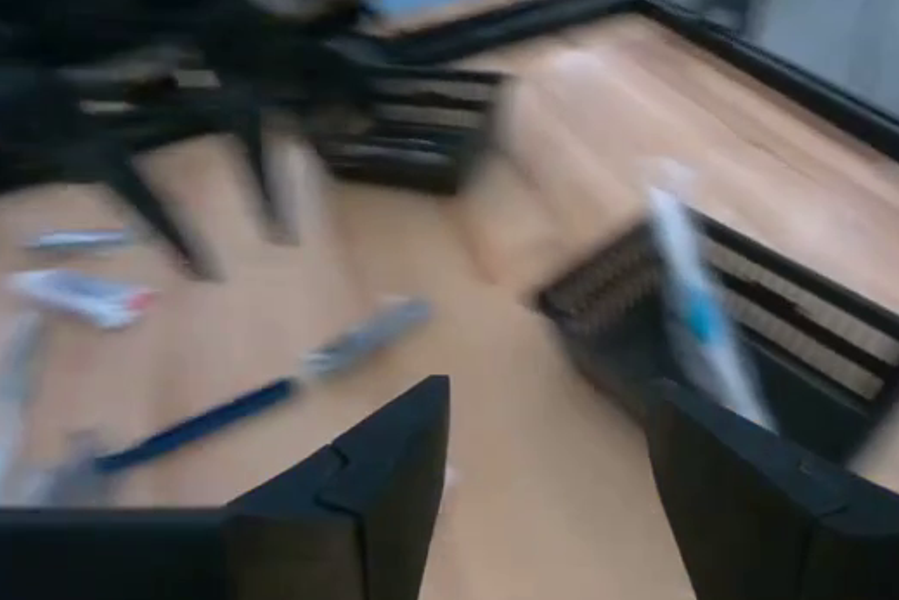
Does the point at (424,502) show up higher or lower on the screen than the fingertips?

lower

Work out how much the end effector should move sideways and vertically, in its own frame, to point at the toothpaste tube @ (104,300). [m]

0.287 m to the left, 0.079 m down

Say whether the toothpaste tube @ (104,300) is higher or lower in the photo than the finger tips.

higher

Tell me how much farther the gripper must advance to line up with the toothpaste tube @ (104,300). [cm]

26.3 cm

